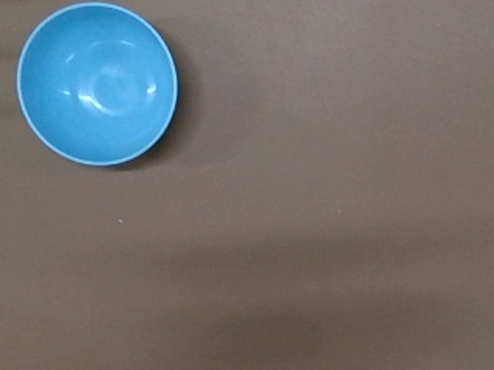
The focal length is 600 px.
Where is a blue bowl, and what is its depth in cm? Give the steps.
Location: (95, 67)
Opposite edges: (97, 3), (97, 164)
Apparent size = 164 - 3 = 161 px
True size ~ 13.4 cm
Distance = focal length * true size / apparent size = 600 * 13.4 / 161 = 49.9 cm
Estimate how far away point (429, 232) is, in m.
0.557
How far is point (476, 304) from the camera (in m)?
0.565
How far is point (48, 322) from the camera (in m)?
0.570
